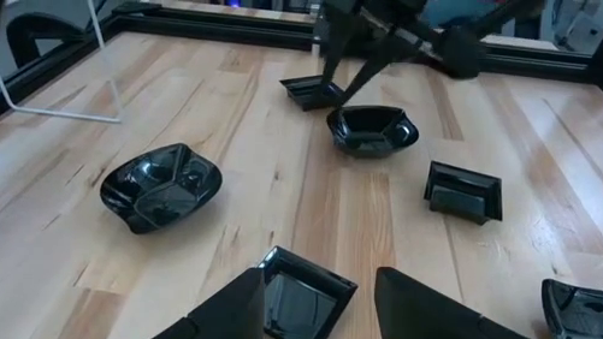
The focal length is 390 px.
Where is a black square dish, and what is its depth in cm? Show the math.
Pixel: (165, 184)
Edge pixels: (113, 211), (211, 162)
Size in the image = sqrt((211 - 113)^2 + (211 - 162)^2) = 110 px
Real size: about 8.2 cm
Depth = focal length * real size / size in the image = 390 * 8.2 / 110 = 29.1 cm
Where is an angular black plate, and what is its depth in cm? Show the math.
Pixel: (309, 293)
Edge pixels: (272, 337), (315, 264)
Size in the image = sqrt((315 - 272)^2 + (337 - 264)^2) = 85 px
Real size: about 5.6 cm
Depth = focal length * real size / size in the image = 390 * 5.6 / 85 = 25.7 cm
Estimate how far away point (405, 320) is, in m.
0.086
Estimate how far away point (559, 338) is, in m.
0.222
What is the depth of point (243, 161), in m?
0.369
